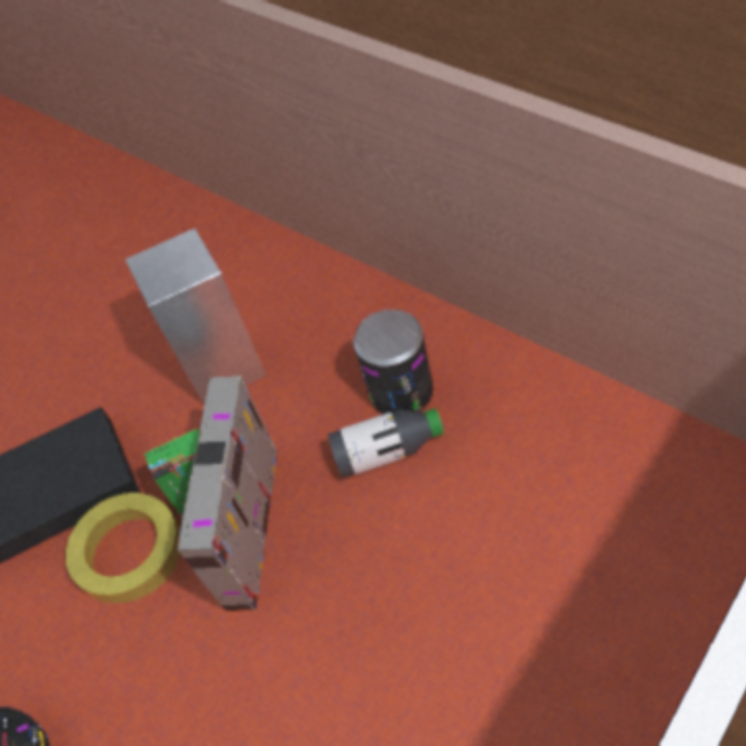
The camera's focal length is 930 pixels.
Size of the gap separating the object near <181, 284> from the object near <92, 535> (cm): 13.1 cm
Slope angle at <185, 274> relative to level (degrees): 1°
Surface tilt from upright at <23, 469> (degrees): 90°
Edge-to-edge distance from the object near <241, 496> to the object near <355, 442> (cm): 6.3 cm
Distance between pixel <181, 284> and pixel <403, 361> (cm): 23.7 cm
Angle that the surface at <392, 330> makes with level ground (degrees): 0°
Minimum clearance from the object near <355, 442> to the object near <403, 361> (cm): 0.8 cm
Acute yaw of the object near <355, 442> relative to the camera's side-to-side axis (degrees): 16°
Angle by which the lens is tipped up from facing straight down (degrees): 37°
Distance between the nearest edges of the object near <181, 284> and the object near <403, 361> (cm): 12.8 cm
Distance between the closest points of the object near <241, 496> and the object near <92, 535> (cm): 5.7 cm
